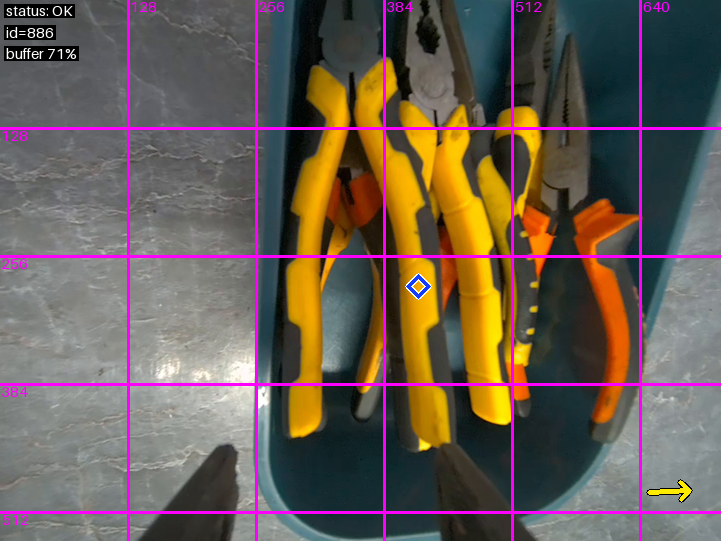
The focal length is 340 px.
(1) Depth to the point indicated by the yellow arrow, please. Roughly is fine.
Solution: 32 cm.
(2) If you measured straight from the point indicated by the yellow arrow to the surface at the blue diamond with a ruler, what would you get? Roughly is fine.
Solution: 37 cm.
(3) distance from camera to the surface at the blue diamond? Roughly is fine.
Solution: 12 cm.
